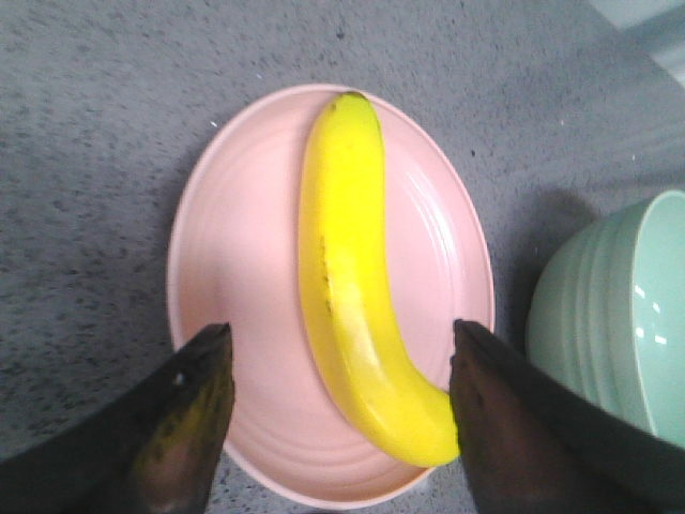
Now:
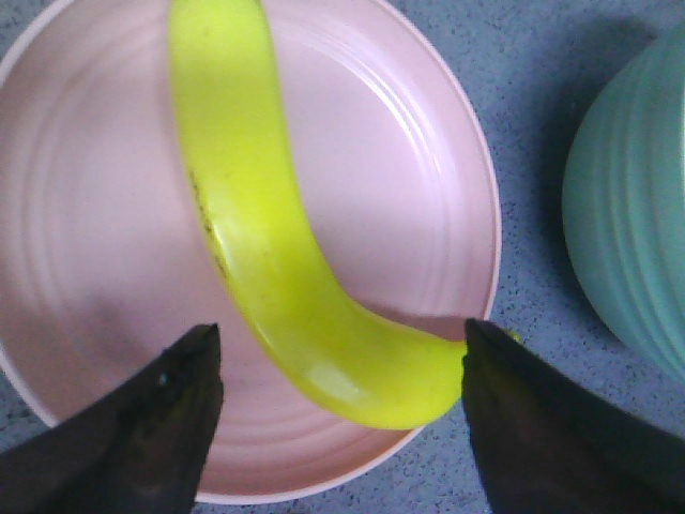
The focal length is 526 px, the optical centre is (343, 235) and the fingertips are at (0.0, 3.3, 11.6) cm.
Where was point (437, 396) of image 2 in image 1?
[442, 445]
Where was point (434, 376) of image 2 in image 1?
[443, 425]
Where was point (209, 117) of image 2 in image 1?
[339, 201]
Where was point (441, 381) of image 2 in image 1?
[447, 431]
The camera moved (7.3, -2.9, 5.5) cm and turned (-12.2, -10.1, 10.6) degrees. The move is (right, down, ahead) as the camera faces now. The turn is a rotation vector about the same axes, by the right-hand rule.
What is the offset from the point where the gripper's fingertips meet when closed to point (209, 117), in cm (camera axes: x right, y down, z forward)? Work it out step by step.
Same point in image 1: (339, 201)
Lens distortion: small
Corrected for the turn = (339, 201) rotated by (12.2, 10.1, -10.6) degrees = (417, 77)
Parallax in x = 417 - 209 = 208 px
Pixels from centre = 417 - 343 = 74 px
Depth = (focal length * move right - pixels from centre * move ahead) / parallax = (526 * 7.3 - 74 * 5.5) / 208 = (3839.8 - 407) / 208 = 3432.8 / 208 = 16.5 cm
Right of the camera = (x - centre x) * depth / focal length = (209 - 343) * 16.5 / 526 = -4.2 cm
Down from the camera = (y - centre y) * depth / focal length = (117 - 235) * 16.5 / 526 = -3.7 cm
Offset = (right, down, depth) - fingertips = (-4.2, -3.7, 16.5) - (0.0, 3.3, 11.6) = (-4.2, -7.0, 4.9) cm
Between the fingers? no
